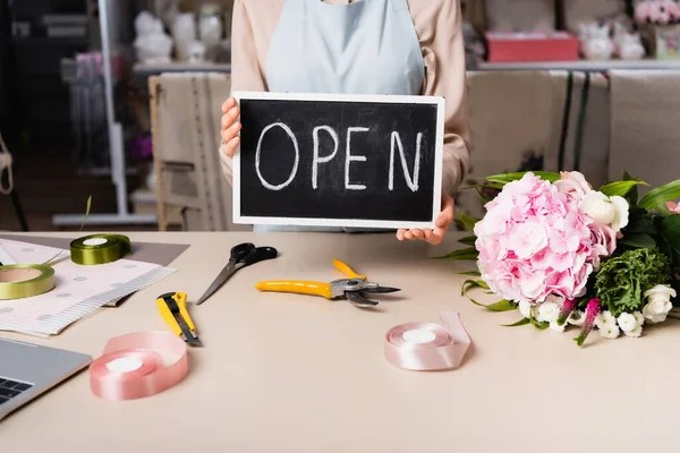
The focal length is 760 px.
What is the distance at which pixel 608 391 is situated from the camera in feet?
2.64

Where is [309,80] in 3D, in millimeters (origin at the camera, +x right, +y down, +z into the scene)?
(-59, -285, 1485)

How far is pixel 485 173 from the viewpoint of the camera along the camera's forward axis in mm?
2191

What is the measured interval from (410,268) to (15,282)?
1.92 feet

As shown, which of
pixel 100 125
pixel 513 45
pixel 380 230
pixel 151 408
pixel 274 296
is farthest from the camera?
pixel 100 125

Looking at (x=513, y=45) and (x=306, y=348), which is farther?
(x=513, y=45)

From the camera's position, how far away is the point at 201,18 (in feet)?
12.2

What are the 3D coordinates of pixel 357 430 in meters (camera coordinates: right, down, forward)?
(0.02, 0.20, 0.73)

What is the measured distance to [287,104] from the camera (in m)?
1.10

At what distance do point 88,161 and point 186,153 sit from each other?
2.48 meters

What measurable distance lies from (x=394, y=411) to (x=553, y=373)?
0.20m

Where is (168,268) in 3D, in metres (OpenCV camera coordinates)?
(-0.27, 0.07, 1.19)

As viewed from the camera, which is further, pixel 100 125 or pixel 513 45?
pixel 100 125

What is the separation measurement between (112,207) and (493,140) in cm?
276

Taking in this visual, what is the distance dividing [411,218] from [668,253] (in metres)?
0.35

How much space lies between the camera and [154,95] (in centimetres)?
218

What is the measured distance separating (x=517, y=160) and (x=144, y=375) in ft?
5.27

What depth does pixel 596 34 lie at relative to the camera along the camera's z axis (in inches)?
139

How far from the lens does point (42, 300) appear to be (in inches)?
41.2

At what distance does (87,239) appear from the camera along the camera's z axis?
1253 mm

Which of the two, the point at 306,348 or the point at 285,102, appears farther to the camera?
the point at 285,102

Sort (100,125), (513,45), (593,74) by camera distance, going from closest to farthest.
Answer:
1. (593,74)
2. (513,45)
3. (100,125)

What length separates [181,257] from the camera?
49.4 inches
